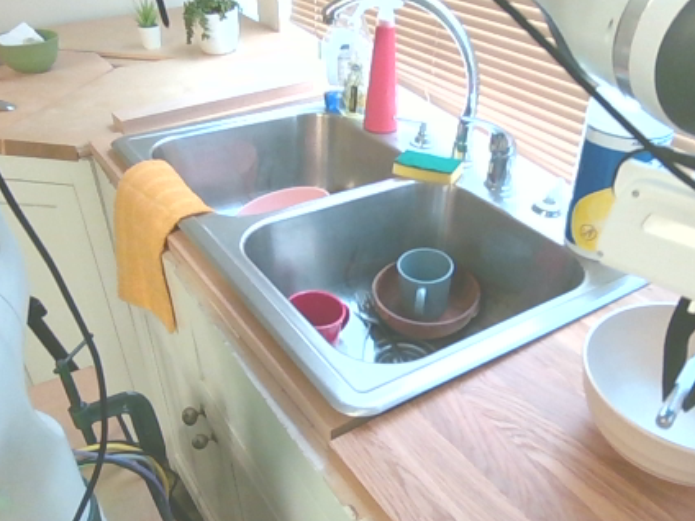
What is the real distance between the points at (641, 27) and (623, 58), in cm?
2.1
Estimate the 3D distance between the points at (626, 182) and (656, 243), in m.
0.050
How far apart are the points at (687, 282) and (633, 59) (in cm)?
18.3
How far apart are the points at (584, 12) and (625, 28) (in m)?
0.057
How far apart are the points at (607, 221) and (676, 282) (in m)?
0.065
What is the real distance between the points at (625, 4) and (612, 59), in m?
0.029
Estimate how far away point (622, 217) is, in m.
0.469
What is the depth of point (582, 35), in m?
0.402
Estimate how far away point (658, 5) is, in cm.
32.6
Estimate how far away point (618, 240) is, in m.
0.477
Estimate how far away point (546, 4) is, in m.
0.414
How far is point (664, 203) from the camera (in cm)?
44.6
